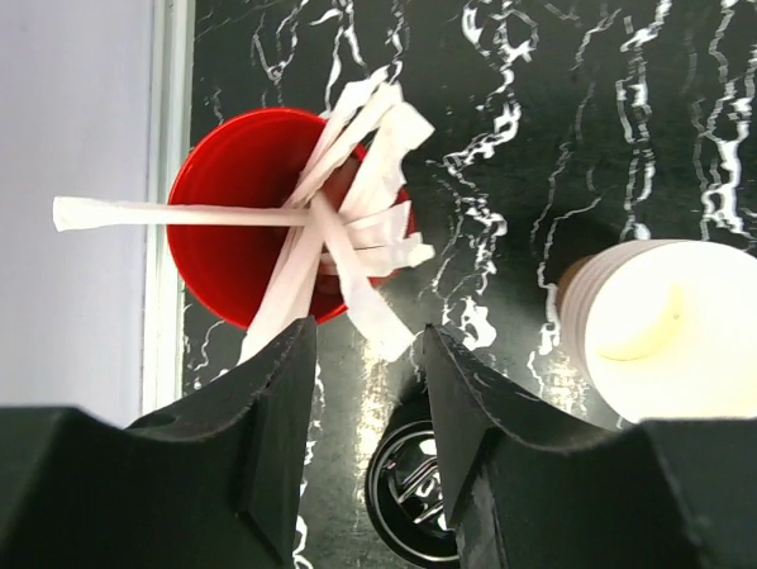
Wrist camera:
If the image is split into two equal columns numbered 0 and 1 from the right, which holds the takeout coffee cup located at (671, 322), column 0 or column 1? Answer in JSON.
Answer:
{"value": "column 0"}
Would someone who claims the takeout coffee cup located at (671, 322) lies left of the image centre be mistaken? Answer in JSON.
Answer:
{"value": "yes"}
